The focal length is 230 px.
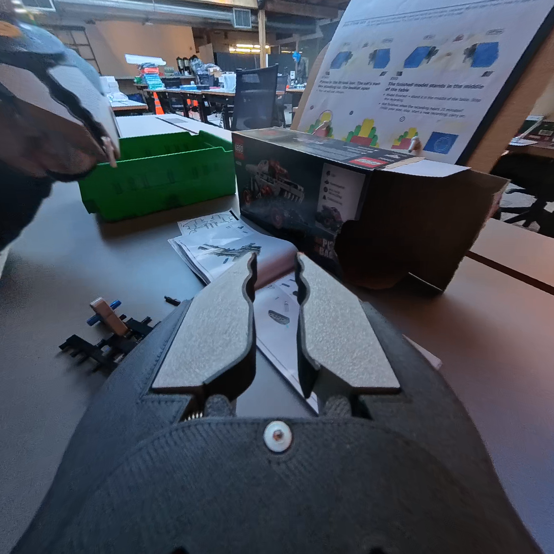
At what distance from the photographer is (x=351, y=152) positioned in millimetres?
273

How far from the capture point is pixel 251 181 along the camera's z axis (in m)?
0.383

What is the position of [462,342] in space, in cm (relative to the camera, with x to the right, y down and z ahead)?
(19.2, 6.7, 24.0)

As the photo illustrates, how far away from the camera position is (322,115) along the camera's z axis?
0.415 m

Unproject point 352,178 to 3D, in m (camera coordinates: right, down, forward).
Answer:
(0.078, -0.102, 0.239)

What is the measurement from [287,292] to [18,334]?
294mm

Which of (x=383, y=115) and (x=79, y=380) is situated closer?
(x=79, y=380)

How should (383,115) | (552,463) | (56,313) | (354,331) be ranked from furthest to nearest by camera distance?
(383,115) → (56,313) → (552,463) → (354,331)

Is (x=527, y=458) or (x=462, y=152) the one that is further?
(x=462, y=152)

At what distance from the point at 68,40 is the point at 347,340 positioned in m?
8.283

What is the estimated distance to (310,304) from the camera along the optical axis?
0.093 meters

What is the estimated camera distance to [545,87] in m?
0.243

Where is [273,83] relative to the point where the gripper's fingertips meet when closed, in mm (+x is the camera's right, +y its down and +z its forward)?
(-18, -1171, 1270)

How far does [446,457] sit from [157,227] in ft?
1.541

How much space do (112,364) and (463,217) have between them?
1.168 ft

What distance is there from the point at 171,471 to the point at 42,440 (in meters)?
0.222

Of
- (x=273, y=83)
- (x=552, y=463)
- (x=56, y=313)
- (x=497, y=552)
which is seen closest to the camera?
(x=497, y=552)

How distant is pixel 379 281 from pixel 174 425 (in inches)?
11.32

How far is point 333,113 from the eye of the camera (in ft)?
1.313

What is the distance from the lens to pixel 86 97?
193 mm

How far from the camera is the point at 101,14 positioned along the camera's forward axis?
15.963 ft

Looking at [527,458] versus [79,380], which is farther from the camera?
[79,380]

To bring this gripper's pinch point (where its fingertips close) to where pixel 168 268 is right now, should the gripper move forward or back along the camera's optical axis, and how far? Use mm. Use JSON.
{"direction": "forward", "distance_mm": 181}

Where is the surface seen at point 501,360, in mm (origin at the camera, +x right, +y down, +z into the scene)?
(216, 81, 224)

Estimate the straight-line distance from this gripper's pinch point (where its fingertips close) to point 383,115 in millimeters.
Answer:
336

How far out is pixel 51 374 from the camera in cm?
21.5

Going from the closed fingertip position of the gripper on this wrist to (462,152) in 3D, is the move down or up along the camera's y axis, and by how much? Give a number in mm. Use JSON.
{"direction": "up", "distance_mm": 139}
